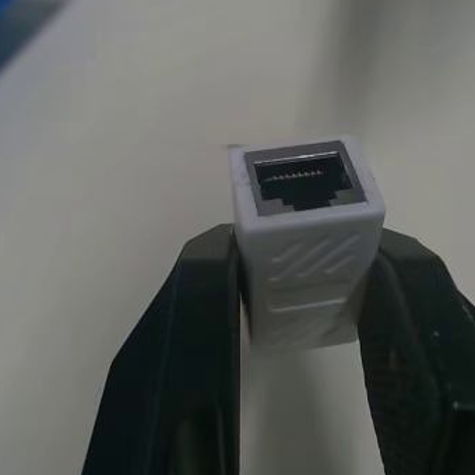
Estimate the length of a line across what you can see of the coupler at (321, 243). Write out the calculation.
True span ≈ 2.0 cm
Edge pixels: (239, 250), (378, 239)
Span in pixels = √((378 - 239)² + (250 - 239)²) = 139 px
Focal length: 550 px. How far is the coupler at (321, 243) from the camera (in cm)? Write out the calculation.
Distance from the camera = focal length · true span / span in pixels = 550 · 2.0 / 139 = 7.9 cm
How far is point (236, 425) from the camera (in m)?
0.063
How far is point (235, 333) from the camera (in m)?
0.069
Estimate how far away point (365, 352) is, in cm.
8.7
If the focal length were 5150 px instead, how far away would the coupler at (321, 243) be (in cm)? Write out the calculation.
Distance from the camera = focal length · true span / span in pixels = 5150 · 2.0 / 139 = 74.1 cm
